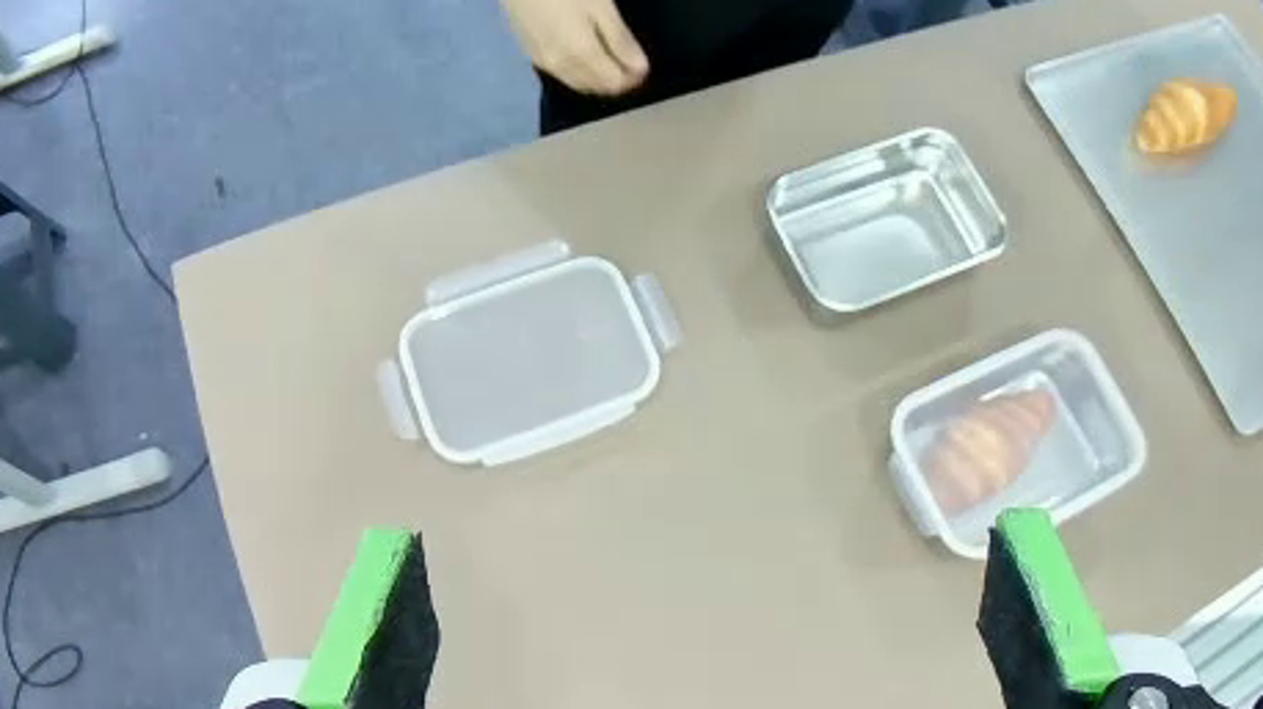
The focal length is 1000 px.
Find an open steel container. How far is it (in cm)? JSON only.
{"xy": [889, 222], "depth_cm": 85.9}
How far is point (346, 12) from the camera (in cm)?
200.2
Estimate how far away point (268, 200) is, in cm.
179.7
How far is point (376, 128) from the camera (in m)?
1.89
